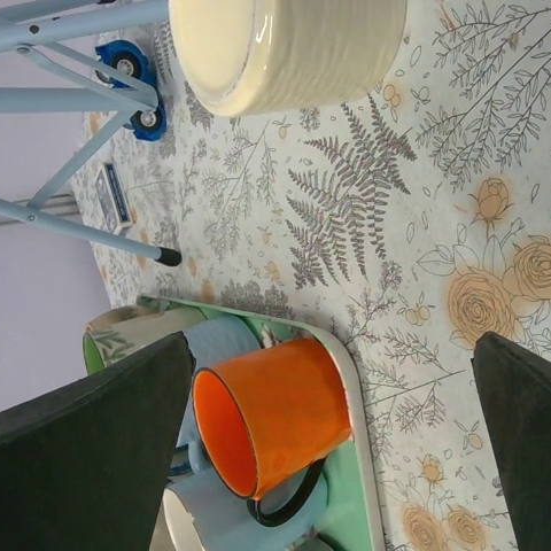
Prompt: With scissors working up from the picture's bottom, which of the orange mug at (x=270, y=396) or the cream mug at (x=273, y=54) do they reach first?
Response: The orange mug.

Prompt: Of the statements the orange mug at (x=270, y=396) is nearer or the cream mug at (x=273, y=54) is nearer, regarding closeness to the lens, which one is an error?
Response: The orange mug is nearer.

